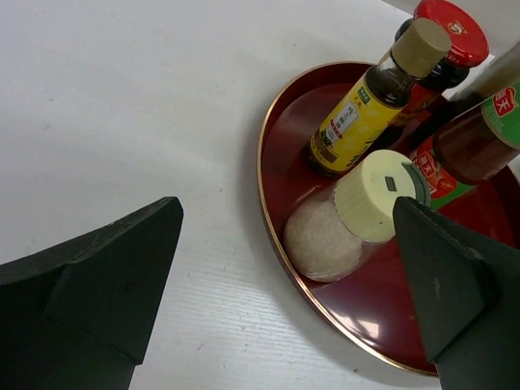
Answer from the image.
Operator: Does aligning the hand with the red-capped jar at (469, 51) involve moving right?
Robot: Yes.
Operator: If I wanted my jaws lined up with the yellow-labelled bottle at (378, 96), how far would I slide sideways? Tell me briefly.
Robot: Best guess: 59 mm to the right.
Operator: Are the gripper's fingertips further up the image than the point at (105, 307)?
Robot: Yes.
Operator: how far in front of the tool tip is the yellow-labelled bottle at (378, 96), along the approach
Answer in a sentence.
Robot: I'd say 115 mm.
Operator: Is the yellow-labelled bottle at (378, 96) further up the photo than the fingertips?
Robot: Yes.
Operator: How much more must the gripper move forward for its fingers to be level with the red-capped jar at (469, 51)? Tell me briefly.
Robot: Close to 154 mm.
